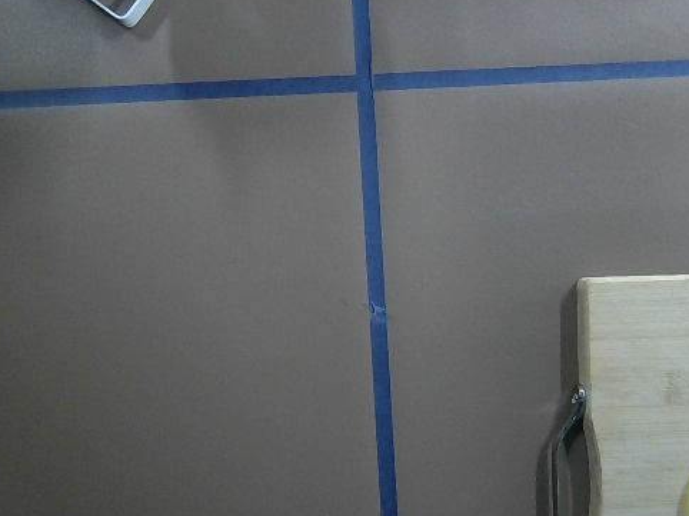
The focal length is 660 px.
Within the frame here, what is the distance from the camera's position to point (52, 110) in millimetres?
390

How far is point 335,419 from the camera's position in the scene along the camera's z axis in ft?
1.271

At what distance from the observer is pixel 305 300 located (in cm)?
38.8

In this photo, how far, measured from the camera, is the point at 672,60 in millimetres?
387

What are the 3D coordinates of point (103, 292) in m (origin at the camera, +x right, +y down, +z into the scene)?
(-0.138, 0.020, 0.389)

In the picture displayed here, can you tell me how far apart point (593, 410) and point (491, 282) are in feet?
0.304

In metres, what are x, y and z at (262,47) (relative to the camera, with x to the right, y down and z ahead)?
(-0.048, -0.122, 0.389)

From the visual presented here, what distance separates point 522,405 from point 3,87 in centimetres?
35.2

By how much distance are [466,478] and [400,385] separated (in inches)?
2.63

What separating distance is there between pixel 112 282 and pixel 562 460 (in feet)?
0.922

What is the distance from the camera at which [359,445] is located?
0.387m

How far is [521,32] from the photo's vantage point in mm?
388

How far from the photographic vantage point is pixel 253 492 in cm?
38.8

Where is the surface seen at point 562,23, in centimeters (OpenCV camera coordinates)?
(12.9, -13.9, 38.8)

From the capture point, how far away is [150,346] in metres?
0.389

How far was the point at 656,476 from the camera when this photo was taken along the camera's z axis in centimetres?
36.9

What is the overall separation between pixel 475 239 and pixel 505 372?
0.080 meters

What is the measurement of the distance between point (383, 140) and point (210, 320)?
0.145 m
